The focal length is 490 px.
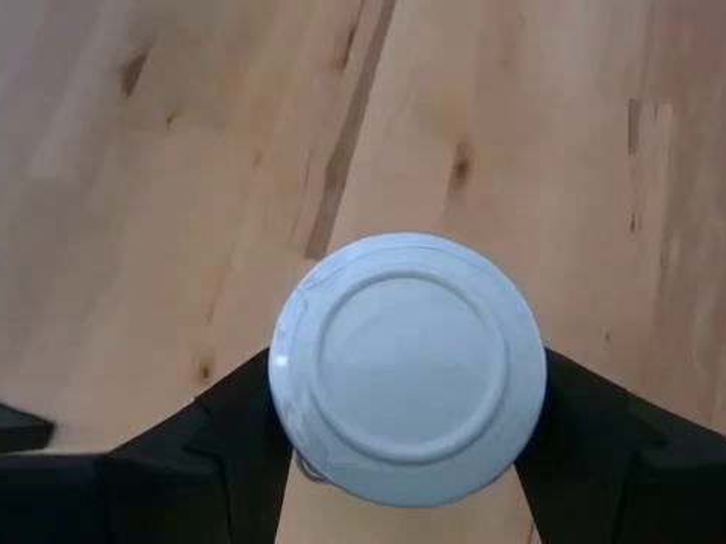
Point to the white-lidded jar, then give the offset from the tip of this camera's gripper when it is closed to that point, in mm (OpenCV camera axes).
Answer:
(403, 363), offset (-1, -6, -32)

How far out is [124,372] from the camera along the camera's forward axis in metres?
0.215

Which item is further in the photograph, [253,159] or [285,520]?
[253,159]

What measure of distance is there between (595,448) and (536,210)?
0.160m

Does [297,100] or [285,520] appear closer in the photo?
[285,520]

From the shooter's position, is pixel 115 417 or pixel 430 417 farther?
pixel 115 417

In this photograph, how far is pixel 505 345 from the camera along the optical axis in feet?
0.254

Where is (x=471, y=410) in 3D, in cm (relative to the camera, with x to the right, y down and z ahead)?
(1.6, 2.1, 7.4)

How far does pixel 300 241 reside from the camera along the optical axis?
222mm

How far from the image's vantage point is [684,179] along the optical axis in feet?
0.673

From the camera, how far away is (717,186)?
0.662ft

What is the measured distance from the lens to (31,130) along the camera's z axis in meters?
0.267

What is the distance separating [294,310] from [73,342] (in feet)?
0.619

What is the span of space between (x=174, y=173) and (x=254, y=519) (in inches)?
8.28

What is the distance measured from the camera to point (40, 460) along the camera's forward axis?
1.35 inches

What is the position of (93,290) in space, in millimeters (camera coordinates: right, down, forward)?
(-129, 9, 230)

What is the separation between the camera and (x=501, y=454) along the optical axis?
0.074 metres

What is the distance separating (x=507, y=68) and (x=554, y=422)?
20.3 centimetres
